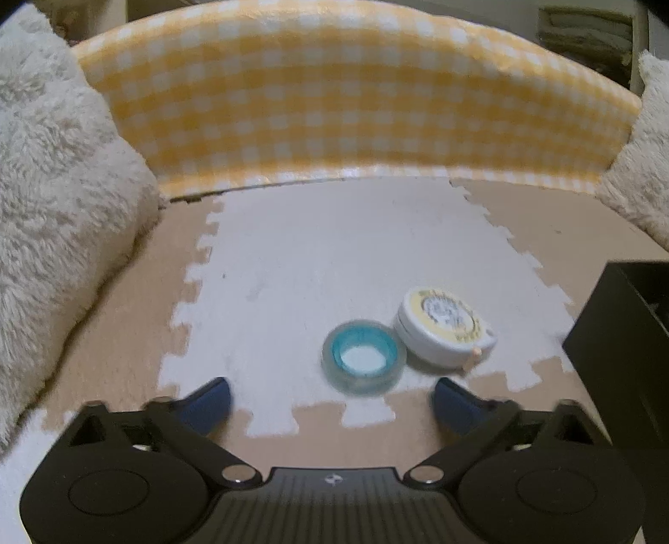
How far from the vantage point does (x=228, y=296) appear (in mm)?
214

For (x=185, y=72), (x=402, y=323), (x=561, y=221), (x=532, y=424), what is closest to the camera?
(x=532, y=424)

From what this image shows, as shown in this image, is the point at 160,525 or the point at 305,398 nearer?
the point at 160,525

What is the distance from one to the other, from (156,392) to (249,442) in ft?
0.212

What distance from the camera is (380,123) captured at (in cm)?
34.1

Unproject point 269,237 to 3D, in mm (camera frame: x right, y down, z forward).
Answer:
(-57, -31, 275)

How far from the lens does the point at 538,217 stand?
1.060 feet

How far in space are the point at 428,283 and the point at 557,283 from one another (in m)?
0.124

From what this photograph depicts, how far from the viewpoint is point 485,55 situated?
0.270 meters

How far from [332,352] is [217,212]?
23.0cm

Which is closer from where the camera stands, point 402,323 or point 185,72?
point 402,323

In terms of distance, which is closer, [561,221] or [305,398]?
[305,398]

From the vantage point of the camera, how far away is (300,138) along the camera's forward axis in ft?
1.144

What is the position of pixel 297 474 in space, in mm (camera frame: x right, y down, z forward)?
(-8, 42, 57)

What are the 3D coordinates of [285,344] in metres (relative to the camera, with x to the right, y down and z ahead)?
(-0.029, 0.042, 0.180)

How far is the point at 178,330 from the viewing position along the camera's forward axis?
0.616ft

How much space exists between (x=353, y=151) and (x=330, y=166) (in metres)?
0.034

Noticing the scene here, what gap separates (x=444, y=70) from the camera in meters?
0.285

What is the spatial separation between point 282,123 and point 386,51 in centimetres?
14.0

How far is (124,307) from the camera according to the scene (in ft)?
0.672

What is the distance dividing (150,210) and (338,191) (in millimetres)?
208

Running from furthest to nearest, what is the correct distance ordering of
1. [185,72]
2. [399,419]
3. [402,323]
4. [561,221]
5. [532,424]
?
[561,221]
[185,72]
[402,323]
[399,419]
[532,424]

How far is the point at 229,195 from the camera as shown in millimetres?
358
